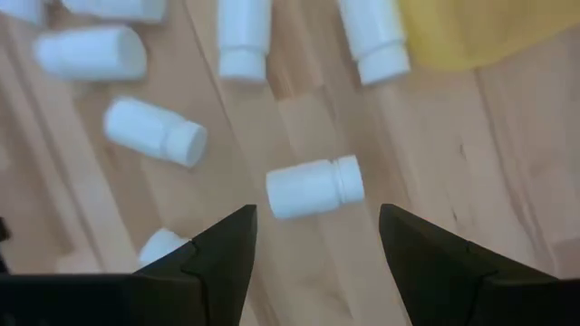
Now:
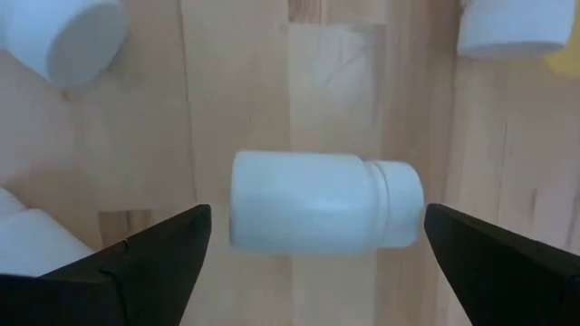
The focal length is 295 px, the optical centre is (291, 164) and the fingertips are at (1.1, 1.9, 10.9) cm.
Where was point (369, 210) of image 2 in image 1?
[333, 187]
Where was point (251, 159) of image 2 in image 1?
[274, 177]
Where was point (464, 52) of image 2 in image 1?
[365, 85]
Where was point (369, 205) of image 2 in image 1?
[332, 184]
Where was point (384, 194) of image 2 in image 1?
[339, 177]
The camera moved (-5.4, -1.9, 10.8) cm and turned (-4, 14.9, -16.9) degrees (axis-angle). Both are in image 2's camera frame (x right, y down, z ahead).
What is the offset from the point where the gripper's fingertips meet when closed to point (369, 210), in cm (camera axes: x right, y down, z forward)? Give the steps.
In image 1: (333, 187)
Lens distortion: small
Without the rotation = (333, 187) rotated by (4, -14.9, 16.9) degrees = (251, 166)
Shift in x = 251 - 369 = -118 px
Pixels from centre = 251 - 291 = -40 px
Depth = (focal length · move right - pixels from centre · move ahead) / shift = (295 · (-5.4) - (-40) · 10.8) / (-118) = (-1593 - (-432)) / (-118) = -1161 / (-118) = 9.8 cm
Right of the camera = (x - centre x) · depth / focal length = (369 - 291) · 9.8 / 295 = 2.6 cm
Down from the camera = (y - centre y) · depth / focal length = (210 - 164) · 9.8 / 295 = 1.5 cm
From the fingertips = (right, down, depth) - fingertips = (2.6, 1.5, 9.8) - (1.1, 1.9, 10.9) = (1.5, -0.4, -1.1) cm
Between the fingers? yes
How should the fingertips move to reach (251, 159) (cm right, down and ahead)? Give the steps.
In image 1: (274, 177)
Lens distortion: small
Without the rotation = (274, 177) rotated by (4, -14.9, 16.9) degrees = (195, 139)
Shift in x = 195 - 251 = -56 px
Pixels from centre = 195 - 291 = -96 px
Depth = (focal length · move right - pixels from centre · move ahead) / shift = (295 · (-5.4) - (-96) · 10.8) / (-56) = (-1593 - (-1036.8)) / (-56) = -556.2 / (-56) = 9.9 cm
Right of the camera = (x - centre x) · depth / focal length = (251 - 291) · 9.9 / 295 = -1.3 cm
Down from the camera = (y - centre y) · depth / focal length = (159 - 164) · 9.9 / 295 = -0.2 cm
From the fingertips = (right, down, depth) - fingertips = (-1.3, -0.2, 9.9) - (1.1, 1.9, 10.9) = (-2.4, -2.1, -1.0) cm
Between the fingers? no
